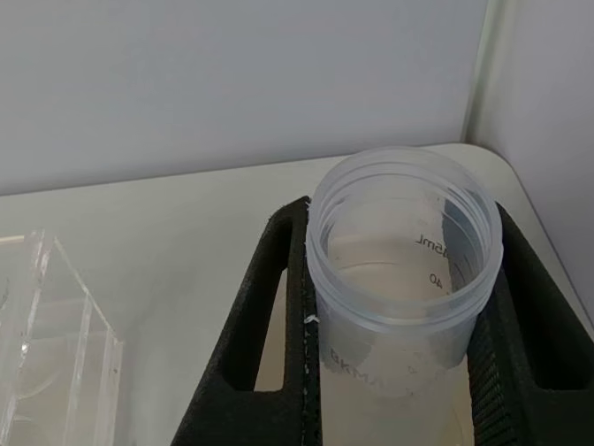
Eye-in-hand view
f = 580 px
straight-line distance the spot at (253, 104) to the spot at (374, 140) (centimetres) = 7.1
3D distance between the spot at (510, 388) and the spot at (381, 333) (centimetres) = 2.3
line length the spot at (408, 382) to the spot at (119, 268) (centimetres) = 19.8
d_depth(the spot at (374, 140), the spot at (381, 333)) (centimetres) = 22.4
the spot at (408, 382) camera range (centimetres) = 10.5
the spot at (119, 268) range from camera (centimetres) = 27.4
